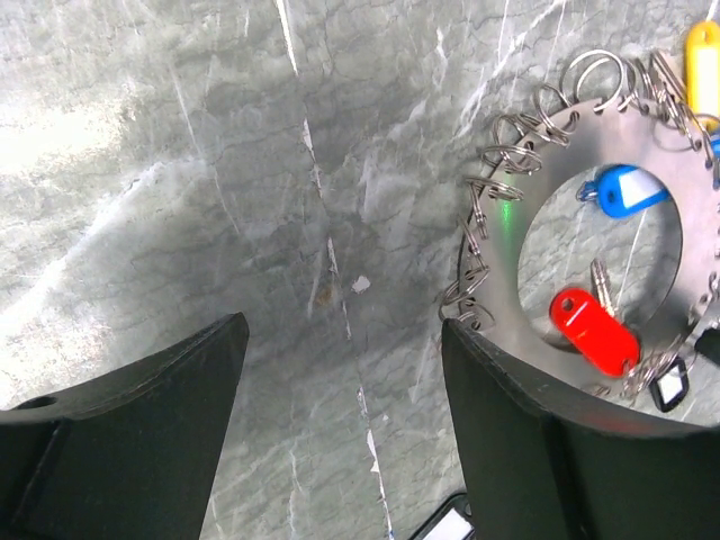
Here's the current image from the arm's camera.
Query: If a banner gradually covered the image from the top down, which of the red-headed key @ 611,348 or the yellow tag @ 703,38 would be hidden first?
Result: the yellow tag
Query: A card covers exactly one half of the image, right or left. Which half must it be if the yellow tag @ 703,38 is showing?
Result: left
Query: Once the picture is rotated 180 degrees, which would have the smaller top-origin y pixel value, the red-headed key @ 611,348 or the yellow tag @ 703,38?
Result: the red-headed key
Query: In a right-to-left scan of the image, is the metal disc met after or before the midpoint?
Result: before
